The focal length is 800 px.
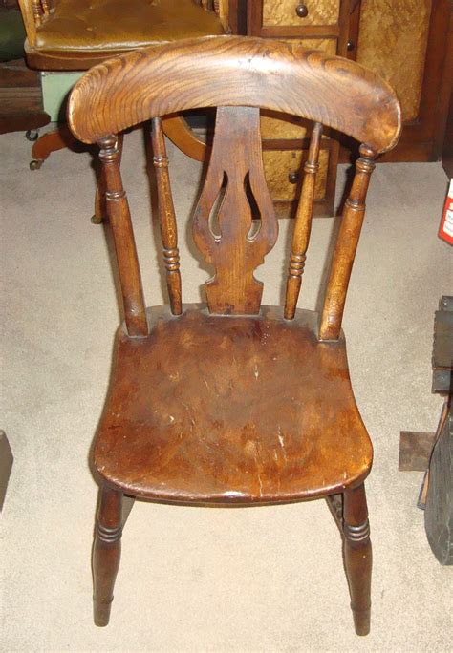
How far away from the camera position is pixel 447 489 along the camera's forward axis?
1454mm

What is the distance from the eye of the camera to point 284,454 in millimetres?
1156

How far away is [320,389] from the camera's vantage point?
125 centimetres

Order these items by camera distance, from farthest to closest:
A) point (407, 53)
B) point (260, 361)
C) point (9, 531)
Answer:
point (407, 53) → point (9, 531) → point (260, 361)

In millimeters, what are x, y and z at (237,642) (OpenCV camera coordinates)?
(19, 555, 1409)

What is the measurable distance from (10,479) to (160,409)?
61 cm

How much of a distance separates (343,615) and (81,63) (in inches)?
50.8

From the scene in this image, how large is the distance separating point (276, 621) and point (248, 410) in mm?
459

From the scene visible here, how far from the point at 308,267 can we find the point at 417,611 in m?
1.04

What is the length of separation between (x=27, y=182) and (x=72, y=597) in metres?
1.50

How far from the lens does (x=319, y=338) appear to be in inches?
52.0

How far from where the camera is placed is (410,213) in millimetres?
2426

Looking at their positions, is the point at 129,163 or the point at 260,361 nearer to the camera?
the point at 260,361

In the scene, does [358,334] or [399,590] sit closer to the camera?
[399,590]

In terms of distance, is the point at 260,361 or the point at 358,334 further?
the point at 358,334

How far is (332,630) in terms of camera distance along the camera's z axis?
143 cm

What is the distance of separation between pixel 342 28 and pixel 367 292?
2.23ft

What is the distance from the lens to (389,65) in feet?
8.07

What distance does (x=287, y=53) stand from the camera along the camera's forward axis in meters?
1.10

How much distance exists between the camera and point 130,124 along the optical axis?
1171mm

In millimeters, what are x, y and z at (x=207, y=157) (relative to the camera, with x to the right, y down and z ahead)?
(-56, -504, 2395)

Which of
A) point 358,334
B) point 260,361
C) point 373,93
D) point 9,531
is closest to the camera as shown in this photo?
point 373,93

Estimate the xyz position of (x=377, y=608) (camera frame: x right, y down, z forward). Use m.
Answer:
(0.28, 0.52, 1.46)
